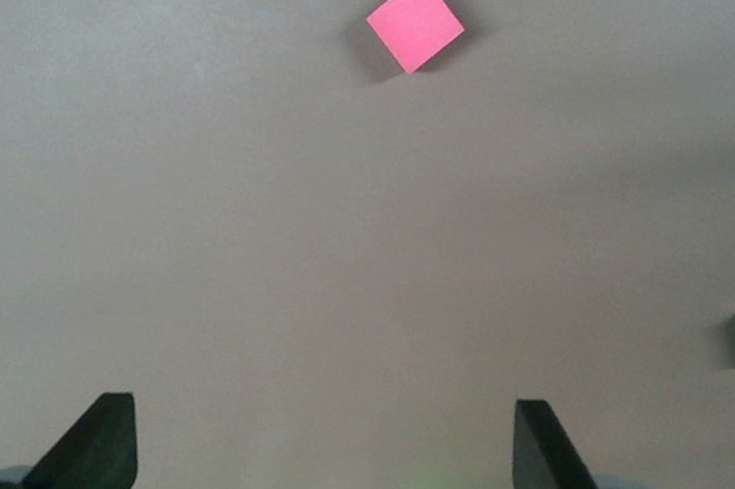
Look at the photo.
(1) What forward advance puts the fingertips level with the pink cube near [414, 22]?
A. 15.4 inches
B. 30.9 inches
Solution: A.
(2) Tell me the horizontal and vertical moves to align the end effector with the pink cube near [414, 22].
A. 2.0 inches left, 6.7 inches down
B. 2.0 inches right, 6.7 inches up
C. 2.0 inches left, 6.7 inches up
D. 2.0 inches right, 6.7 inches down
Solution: B.
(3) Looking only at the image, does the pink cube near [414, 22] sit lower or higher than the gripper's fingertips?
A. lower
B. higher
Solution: B.
